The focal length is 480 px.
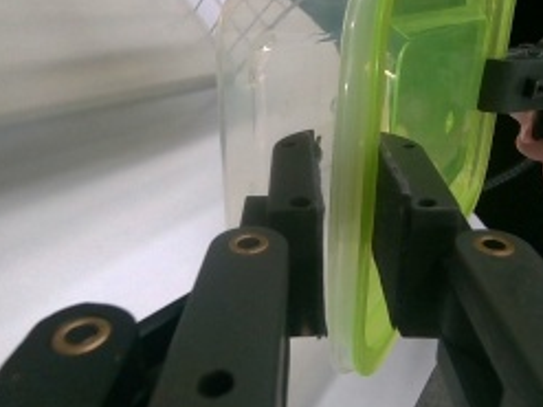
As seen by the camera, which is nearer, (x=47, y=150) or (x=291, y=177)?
(x=291, y=177)

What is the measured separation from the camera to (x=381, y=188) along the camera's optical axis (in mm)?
97

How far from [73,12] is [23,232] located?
173mm

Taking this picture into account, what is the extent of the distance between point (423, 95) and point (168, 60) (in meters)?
0.242

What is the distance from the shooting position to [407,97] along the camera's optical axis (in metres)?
0.187

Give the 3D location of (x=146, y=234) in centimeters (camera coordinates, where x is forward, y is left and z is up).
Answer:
(30.1, 7.6, -1.9)

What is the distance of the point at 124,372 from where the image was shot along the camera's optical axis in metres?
0.057

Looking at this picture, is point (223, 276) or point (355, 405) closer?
point (223, 276)

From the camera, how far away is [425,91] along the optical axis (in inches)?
7.48

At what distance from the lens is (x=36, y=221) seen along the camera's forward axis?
26.7 centimetres

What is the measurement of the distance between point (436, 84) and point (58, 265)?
210mm

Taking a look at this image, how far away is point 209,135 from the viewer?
380 millimetres

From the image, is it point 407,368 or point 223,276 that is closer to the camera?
point 223,276

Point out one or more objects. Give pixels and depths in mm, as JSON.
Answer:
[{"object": "lid", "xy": [418, 62], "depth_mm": 183}]

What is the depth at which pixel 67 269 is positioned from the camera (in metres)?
0.263

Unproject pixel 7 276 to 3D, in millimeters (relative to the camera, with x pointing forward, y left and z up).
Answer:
(245, 128, -35)

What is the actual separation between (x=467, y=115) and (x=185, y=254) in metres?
0.189

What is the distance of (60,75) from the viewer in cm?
30.9
